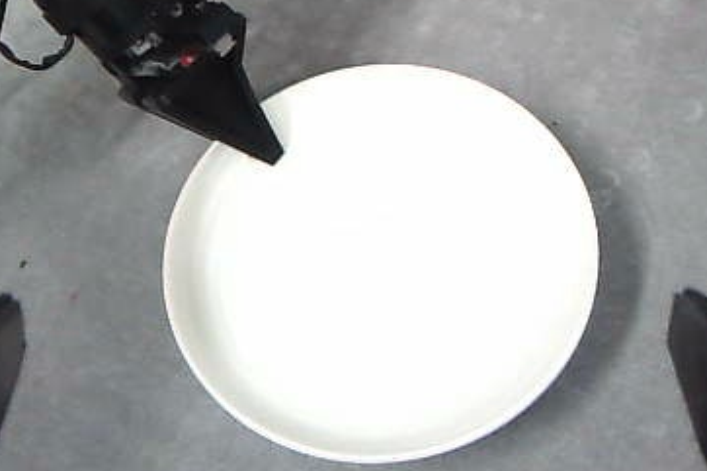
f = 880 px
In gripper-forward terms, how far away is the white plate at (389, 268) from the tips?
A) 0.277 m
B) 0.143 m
A
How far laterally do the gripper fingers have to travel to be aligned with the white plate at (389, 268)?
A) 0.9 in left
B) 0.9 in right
B
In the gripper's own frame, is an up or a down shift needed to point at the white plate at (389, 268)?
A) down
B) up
A
